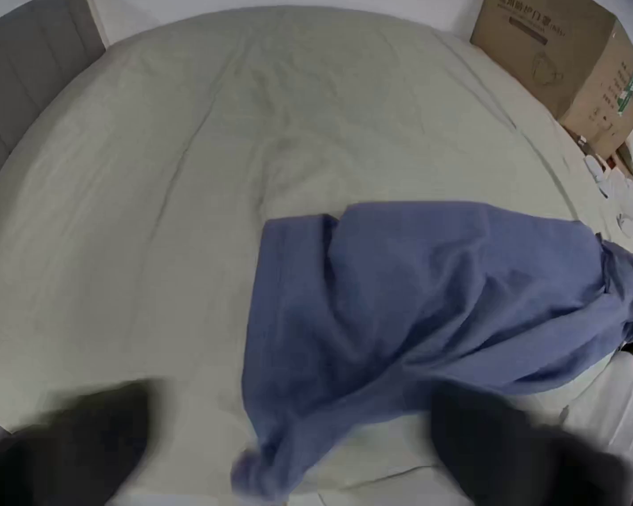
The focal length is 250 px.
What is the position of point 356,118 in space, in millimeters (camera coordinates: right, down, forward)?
(48, -151, 259)

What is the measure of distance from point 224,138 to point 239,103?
0.229ft

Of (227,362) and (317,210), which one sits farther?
(317,210)

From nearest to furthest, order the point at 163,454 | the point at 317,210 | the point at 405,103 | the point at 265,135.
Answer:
the point at 163,454, the point at 317,210, the point at 265,135, the point at 405,103

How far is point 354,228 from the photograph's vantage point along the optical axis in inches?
6.99

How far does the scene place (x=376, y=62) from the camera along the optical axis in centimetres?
35.6

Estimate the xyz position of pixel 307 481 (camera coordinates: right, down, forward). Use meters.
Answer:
(-0.001, 0.141, 0.113)

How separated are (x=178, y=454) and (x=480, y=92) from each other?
0.679 meters

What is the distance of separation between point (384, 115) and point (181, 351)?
1.022 ft

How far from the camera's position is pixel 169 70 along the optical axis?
316 millimetres

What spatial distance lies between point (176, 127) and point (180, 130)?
0.037 ft

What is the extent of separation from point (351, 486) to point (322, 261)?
154mm

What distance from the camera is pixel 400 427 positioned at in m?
0.134

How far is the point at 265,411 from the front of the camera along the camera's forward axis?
0.420 feet

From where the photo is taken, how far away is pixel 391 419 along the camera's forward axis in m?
0.135

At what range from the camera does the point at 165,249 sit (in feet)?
0.553

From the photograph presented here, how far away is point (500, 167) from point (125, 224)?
41.8 cm

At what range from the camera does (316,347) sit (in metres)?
0.148

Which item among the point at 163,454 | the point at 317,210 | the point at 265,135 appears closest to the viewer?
the point at 163,454

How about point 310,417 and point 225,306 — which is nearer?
point 310,417

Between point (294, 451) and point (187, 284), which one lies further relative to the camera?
point (187, 284)

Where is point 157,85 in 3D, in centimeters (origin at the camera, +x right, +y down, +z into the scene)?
(-24.0, -27.2, 28.8)

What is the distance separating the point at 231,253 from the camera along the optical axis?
0.172 meters
